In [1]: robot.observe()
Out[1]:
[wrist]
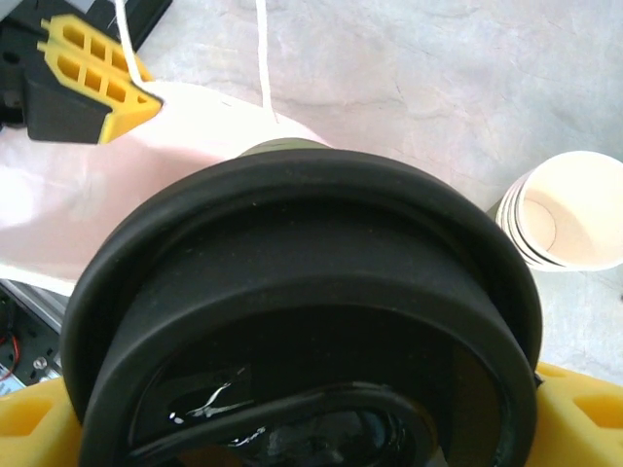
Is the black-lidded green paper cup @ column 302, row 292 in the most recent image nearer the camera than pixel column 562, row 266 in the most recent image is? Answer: Yep.
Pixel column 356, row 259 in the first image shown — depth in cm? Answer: 5.2 centimeters.
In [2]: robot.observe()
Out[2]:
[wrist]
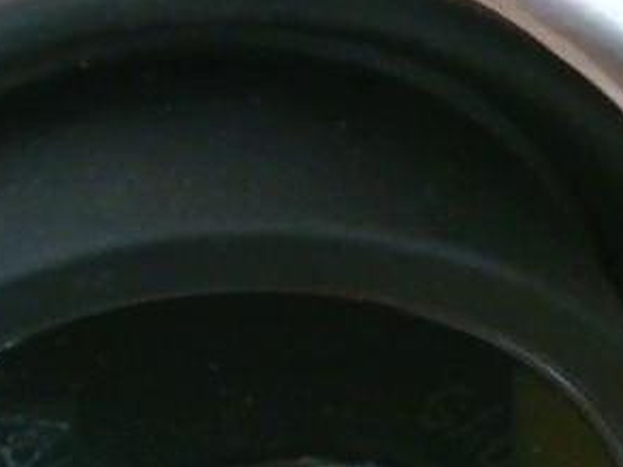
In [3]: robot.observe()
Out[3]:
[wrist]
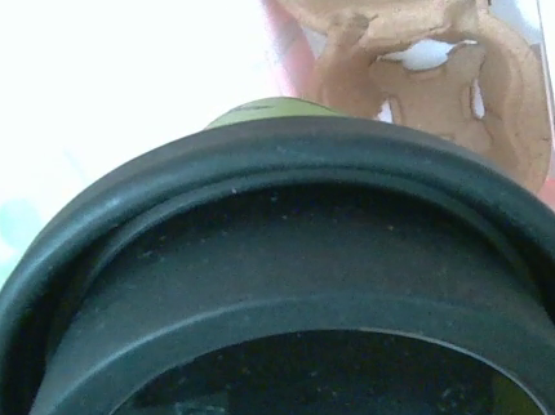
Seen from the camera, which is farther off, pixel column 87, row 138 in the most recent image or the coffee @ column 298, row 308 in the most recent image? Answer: Pixel column 87, row 138 in the most recent image.
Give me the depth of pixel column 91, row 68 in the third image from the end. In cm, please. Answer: 19.2 centimeters.
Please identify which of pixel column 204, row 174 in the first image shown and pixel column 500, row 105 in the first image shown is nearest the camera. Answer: Pixel column 204, row 174 in the first image shown.
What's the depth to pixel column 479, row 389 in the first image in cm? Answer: 6.3 centimeters.
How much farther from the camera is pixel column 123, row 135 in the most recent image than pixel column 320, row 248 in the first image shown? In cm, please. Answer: 23.5 centimeters.
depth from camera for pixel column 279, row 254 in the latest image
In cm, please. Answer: 5.6 centimeters.
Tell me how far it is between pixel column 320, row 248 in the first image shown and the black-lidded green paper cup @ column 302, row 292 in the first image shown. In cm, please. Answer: 0.7 centimeters.
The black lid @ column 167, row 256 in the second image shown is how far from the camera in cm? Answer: 5.0 centimeters.
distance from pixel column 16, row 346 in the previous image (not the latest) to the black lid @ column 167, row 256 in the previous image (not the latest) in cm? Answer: 1.4 centimeters.
